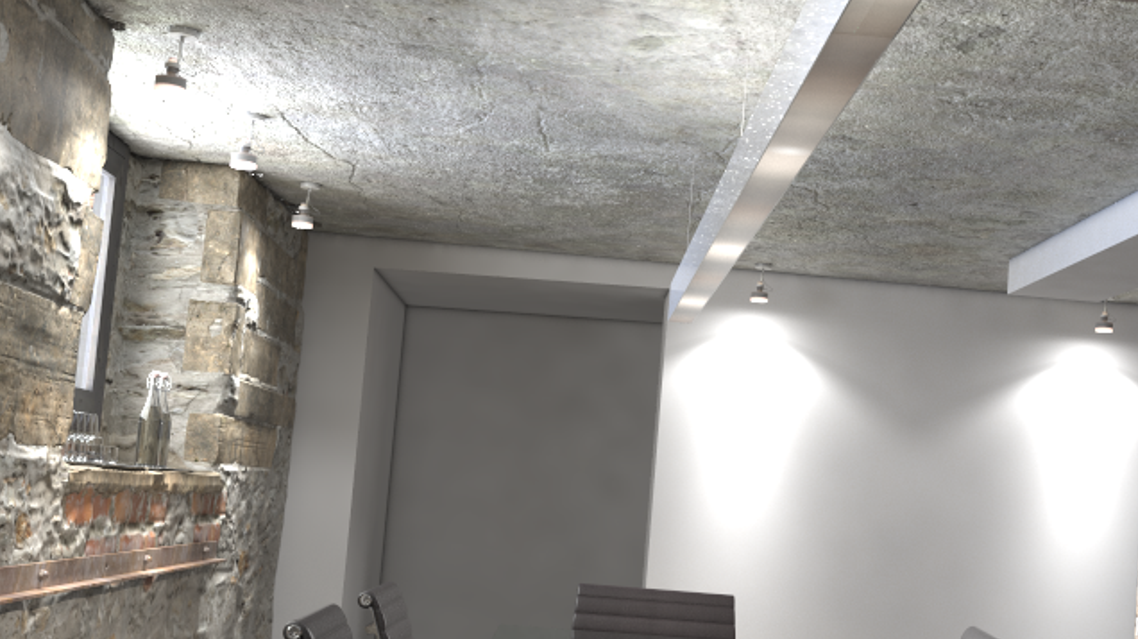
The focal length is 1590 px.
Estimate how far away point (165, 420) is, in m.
4.885
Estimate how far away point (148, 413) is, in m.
4.792
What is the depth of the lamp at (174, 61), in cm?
385.8
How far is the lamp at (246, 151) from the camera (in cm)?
472.4
